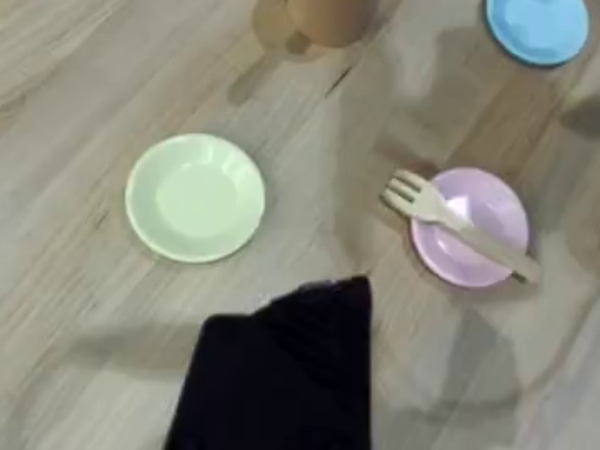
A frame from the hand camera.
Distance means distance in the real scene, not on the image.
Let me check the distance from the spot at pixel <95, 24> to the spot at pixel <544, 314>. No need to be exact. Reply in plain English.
Straight-line distance, the spot at pixel <95, 24> to the spot at pixel <544, 314>: 13 in.

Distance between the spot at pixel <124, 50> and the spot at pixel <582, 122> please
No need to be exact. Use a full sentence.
distance from the spot at pixel <124, 50> to the spot at pixel <582, 122> is roughly 12 in

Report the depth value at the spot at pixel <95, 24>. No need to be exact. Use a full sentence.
In this image, the depth of the spot at pixel <95, 24> is roughly 16 in.

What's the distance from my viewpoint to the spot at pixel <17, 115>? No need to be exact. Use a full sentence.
The distance between the lens and the spot at pixel <17, 115> is 15 in.

